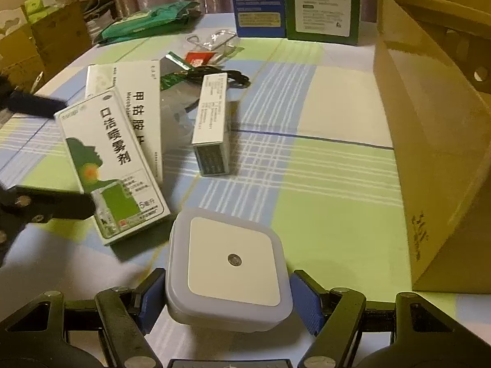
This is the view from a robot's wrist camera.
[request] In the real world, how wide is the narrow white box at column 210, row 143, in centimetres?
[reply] 3.1 centimetres
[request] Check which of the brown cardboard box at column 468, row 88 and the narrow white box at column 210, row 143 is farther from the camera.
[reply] The narrow white box
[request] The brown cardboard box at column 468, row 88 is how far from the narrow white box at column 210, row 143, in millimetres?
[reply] 194 millimetres
